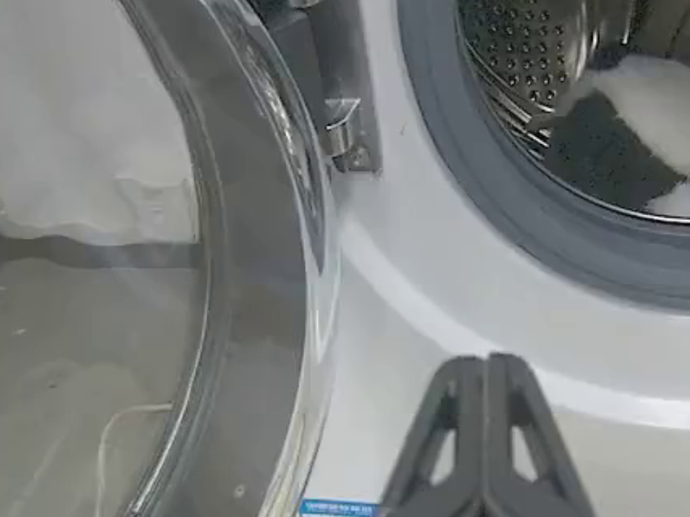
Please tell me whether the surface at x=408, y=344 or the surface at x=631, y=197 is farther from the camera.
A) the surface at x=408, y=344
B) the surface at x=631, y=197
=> B) the surface at x=631, y=197
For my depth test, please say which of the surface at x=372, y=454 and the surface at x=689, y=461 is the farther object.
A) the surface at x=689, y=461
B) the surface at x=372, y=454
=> B) the surface at x=372, y=454
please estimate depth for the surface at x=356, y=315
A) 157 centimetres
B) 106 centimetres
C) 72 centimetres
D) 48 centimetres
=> D) 48 centimetres
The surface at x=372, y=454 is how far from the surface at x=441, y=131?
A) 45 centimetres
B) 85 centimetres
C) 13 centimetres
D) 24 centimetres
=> D) 24 centimetres
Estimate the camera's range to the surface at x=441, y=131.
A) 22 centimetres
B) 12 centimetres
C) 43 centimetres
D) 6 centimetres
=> C) 43 centimetres
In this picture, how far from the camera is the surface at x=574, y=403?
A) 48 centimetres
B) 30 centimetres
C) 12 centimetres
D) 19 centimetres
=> A) 48 centimetres
